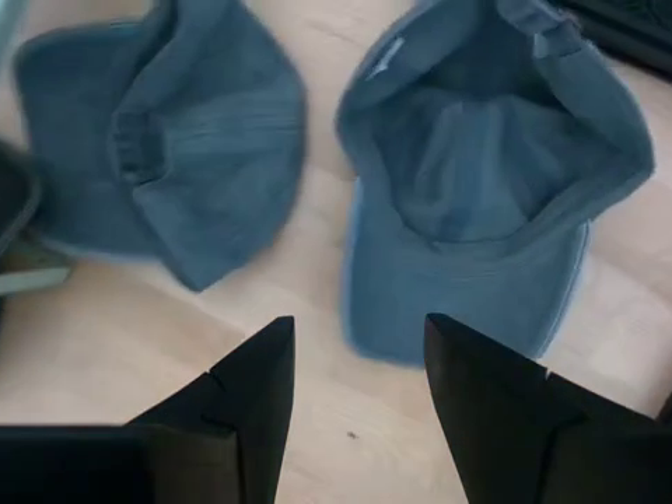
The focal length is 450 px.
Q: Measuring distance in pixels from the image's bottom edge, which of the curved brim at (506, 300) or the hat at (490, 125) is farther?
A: the hat
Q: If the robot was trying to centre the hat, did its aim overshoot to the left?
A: yes
